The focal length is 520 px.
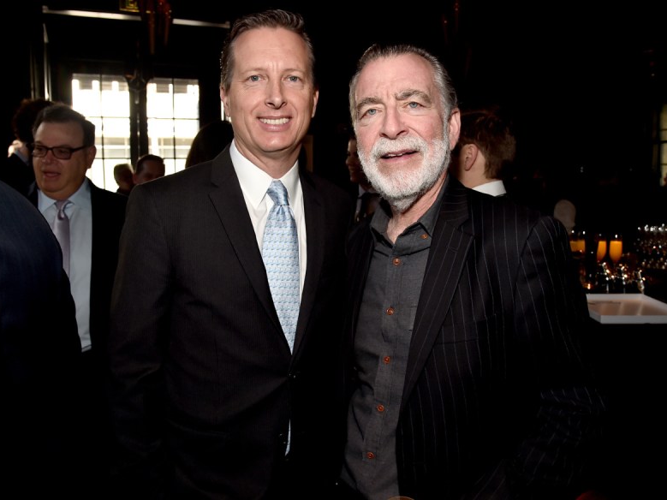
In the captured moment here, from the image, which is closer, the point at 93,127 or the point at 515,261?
the point at 515,261

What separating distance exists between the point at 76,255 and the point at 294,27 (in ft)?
5.27

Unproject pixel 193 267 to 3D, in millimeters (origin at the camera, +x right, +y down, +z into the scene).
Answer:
(-389, 49, 1440)

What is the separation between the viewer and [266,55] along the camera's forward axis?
1614 mm

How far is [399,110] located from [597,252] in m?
3.23

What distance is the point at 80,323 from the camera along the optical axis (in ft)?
8.06

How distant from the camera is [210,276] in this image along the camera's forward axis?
1446 mm

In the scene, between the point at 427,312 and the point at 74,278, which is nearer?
the point at 427,312

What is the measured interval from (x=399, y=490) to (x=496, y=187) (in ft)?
6.15

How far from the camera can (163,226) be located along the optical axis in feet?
4.73

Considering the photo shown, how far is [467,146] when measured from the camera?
282 centimetres

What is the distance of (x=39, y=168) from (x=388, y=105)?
6.39 ft

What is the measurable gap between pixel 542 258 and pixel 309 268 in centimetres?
66

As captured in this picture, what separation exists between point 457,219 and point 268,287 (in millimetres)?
577

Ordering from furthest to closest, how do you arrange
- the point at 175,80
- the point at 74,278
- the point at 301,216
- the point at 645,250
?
the point at 175,80 → the point at 645,250 → the point at 74,278 → the point at 301,216

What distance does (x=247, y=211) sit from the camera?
59.5 inches

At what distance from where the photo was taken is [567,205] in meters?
5.37

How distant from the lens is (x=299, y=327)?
149 centimetres

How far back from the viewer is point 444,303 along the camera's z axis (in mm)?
1391

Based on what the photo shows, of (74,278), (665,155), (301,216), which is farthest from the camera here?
(665,155)

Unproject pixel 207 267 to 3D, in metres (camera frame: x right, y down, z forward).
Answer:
(-0.35, 0.05, 1.45)

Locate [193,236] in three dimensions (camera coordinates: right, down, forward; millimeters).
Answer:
(-393, -37, 1457)
